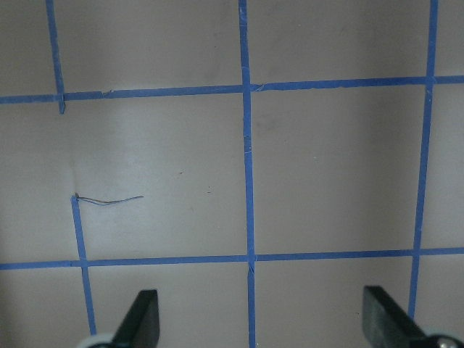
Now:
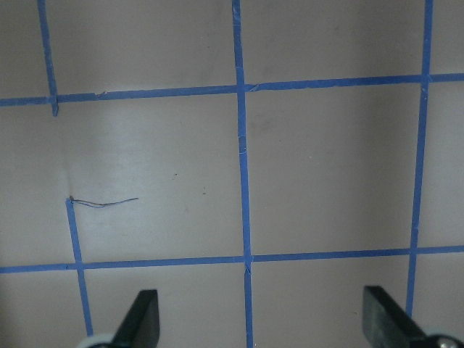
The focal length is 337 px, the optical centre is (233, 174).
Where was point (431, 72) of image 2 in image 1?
[435, 74]
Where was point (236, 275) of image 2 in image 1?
[239, 274]
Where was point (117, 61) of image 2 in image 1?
[124, 60]
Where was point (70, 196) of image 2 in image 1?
[76, 194]
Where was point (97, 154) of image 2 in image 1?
[103, 152]
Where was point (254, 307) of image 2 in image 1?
[257, 306]
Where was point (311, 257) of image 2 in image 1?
[314, 256]
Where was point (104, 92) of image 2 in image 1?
[111, 90]
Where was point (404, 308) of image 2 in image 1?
[406, 309]
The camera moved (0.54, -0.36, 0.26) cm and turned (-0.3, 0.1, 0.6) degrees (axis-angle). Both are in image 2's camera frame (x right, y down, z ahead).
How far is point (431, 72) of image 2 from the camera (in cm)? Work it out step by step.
Same point in image 1: (435, 74)
Lens distortion: small
Without the rotation = (435, 74) rotated by (0.3, -0.1, -0.6) degrees = (433, 70)
Disparity in x = 433 − 431 = 2 px, too small to triangulate
Depth ≈ 43.2 cm
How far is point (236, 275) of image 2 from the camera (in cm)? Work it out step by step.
Same point in image 1: (239, 274)
Lens distortion: small
Without the rotation = (239, 274) rotated by (0.3, -0.1, -0.6) degrees = (239, 272)
Disparity in x = 239 − 236 = 3 px, too small to triangulate
Depth ≈ 49.5 cm
